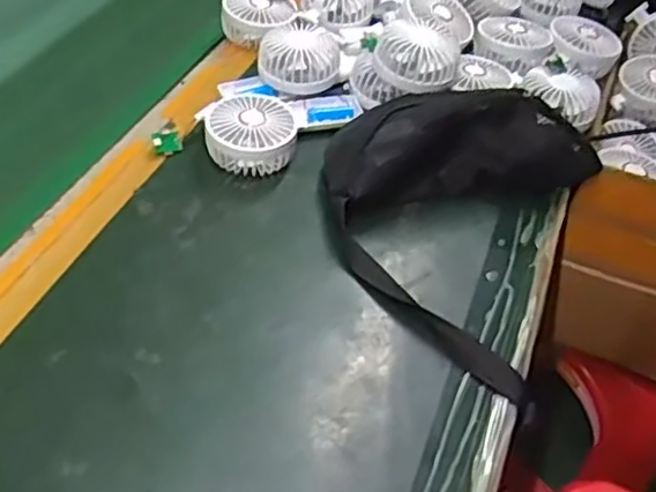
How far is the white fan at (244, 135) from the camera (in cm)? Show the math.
Edges: (204, 134), (297, 134)
Real span: about 9.1 cm
Span in pixels = 297 - 204 = 93 px
Focal length: about 730 px
Depth = focal length * real span / span in pixels = 730 * 9.1 / 93 = 71.4 cm
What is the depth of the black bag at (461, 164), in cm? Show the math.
Edges: (520, 88), (520, 407)
Real span: about 28.5 cm
Span in pixels = 407 - 88 = 319 px
Depth = focal length * real span / span in pixels = 730 * 28.5 / 319 = 65.2 cm
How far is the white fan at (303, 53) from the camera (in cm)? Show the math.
Edges: (257, 58), (340, 58)
Real span: about 8.9 cm
Span in pixels = 340 - 257 = 83 px
Depth = focal length * real span / span in pixels = 730 * 8.9 / 83 = 78.3 cm
